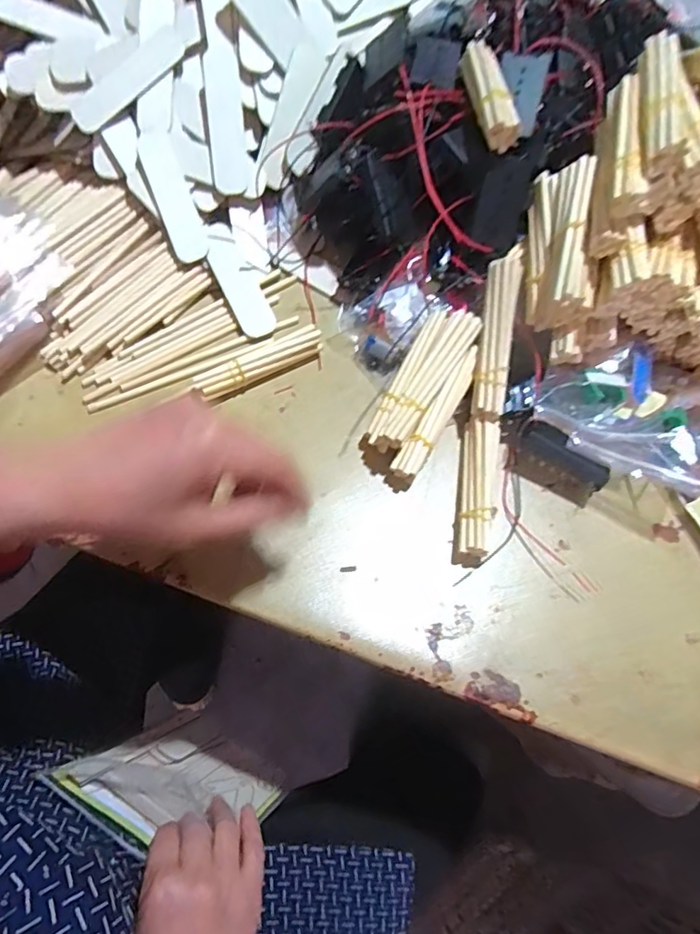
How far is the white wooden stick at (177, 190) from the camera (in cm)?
44.7
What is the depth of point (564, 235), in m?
0.34
